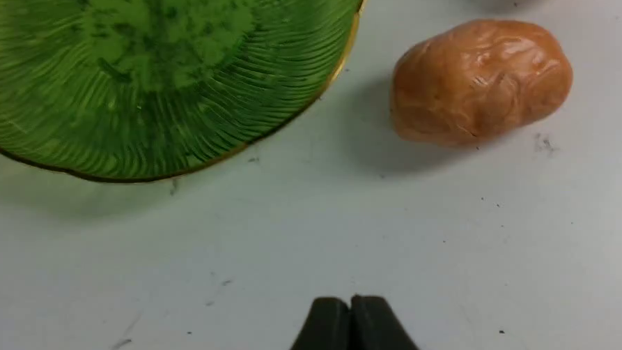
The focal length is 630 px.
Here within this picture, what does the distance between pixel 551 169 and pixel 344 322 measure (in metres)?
0.279

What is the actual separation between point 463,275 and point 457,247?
0.59 inches

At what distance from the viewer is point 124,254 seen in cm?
35.3

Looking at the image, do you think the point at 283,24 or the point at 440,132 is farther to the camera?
the point at 283,24

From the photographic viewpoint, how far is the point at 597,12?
0.378 meters

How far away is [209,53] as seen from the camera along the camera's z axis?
0.389 metres

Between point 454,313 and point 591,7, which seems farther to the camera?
point 591,7

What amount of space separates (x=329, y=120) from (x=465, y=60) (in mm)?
93

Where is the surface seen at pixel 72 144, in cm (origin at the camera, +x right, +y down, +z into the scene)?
(-13.4, -1.7, 35.9)

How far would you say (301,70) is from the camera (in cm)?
36.9

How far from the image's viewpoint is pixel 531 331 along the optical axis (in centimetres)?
32.1

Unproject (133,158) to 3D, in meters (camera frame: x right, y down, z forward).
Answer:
(-0.098, -0.009, 0.352)

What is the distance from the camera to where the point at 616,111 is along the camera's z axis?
356 mm

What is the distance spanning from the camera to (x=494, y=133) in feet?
1.050

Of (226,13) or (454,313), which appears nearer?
(454,313)

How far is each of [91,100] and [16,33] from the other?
0.209ft

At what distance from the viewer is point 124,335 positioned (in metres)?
0.339

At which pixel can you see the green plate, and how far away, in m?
(147,44), 0.396 m
